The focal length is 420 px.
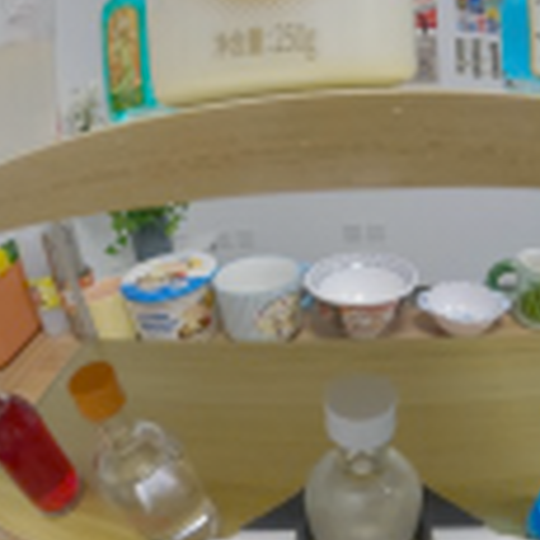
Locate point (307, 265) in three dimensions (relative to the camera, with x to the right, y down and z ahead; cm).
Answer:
(18.8, -2.4, 209.3)

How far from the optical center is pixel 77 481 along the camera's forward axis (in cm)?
18.7

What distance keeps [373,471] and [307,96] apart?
0.330 ft

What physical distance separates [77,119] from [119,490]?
1.381 meters

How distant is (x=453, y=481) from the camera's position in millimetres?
162

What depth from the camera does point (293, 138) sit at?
43 millimetres

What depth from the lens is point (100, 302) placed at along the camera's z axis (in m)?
0.576

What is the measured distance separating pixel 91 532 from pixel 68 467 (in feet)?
0.124

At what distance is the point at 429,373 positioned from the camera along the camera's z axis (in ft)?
0.780

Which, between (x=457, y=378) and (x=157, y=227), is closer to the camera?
(x=457, y=378)

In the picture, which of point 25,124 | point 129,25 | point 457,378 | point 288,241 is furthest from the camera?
point 288,241

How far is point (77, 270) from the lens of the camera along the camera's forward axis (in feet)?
2.024

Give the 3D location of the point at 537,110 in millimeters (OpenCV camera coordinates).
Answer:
(27, -18, 35)

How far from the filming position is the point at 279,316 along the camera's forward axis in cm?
53.0

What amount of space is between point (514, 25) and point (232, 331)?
1.630 ft

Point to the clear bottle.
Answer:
(359,495)

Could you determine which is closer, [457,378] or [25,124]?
[25,124]

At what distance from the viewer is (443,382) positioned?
8.95 inches
